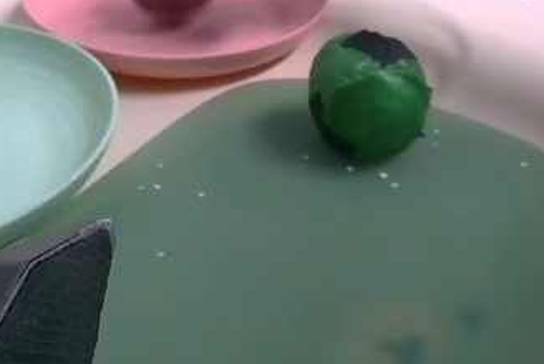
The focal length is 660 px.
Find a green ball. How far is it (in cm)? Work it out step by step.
Pixel: (369, 92)
Endpoints: (349, 35), (389, 156)
Apparent size = sqrt((389 - 349)^2 + (156 - 35)^2) = 127 px
Actual size ≈ 5.8 cm
Distance from the camera = focal length * actual size / apparent size = 660 * 5.8 / 127 = 30.1 cm
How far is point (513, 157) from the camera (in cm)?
32.1
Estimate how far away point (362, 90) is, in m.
0.283
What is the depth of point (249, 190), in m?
0.295
